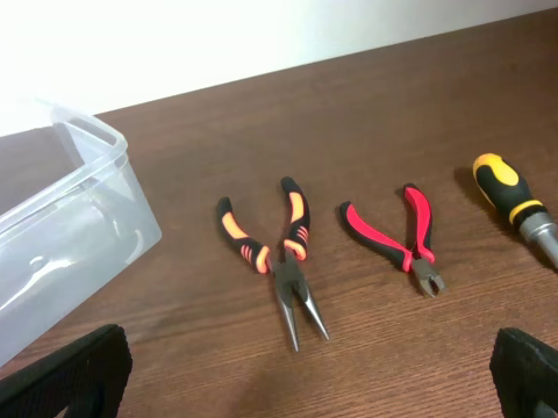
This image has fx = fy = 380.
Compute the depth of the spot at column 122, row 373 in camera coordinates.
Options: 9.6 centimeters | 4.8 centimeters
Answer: 9.6 centimeters
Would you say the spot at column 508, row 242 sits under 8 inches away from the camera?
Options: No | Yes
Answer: No
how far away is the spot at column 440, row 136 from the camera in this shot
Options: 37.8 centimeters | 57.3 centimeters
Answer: 37.8 centimeters
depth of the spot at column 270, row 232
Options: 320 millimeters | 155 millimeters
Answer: 320 millimeters
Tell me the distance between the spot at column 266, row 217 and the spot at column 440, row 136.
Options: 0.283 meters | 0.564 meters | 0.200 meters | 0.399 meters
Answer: 0.200 meters
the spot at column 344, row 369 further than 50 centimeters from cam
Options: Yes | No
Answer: No
